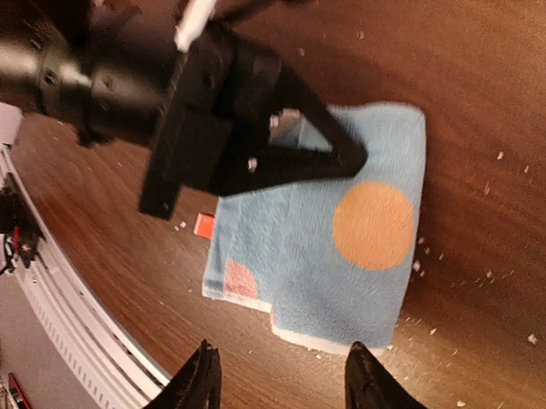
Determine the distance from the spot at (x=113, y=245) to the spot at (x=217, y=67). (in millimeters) ~232mm
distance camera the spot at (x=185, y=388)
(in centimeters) ~6.3cm
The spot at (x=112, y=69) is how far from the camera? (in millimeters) ~86mm
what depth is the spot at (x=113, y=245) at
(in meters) ~0.242m
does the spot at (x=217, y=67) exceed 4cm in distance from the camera yes
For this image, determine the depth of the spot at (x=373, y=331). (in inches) ~5.2in
